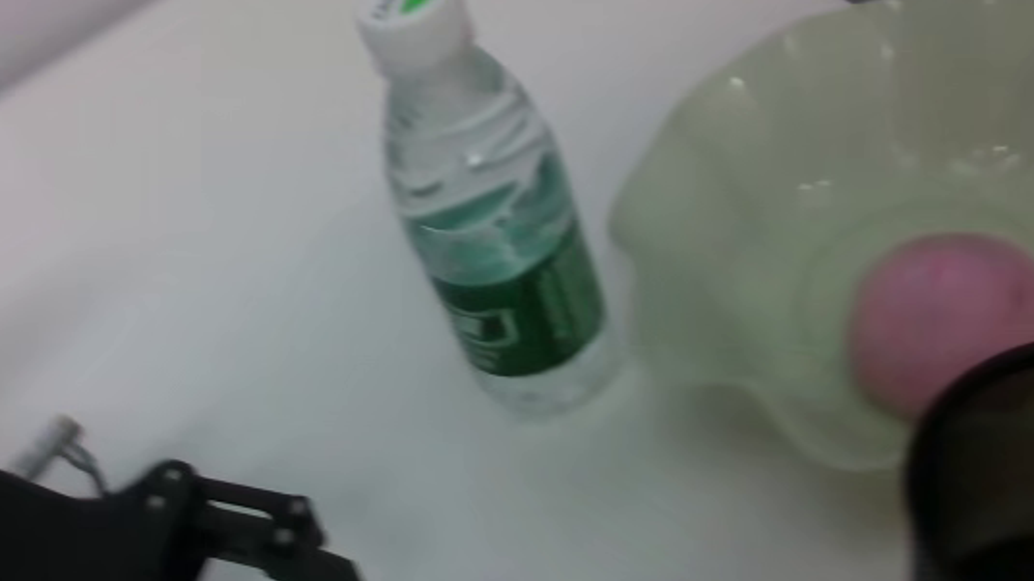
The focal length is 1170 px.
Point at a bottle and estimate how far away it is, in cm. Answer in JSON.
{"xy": [495, 242], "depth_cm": 39.2}
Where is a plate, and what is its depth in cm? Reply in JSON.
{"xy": [741, 263], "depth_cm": 46.2}
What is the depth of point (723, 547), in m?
0.41
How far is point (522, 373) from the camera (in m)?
0.44
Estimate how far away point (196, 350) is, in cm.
55.9
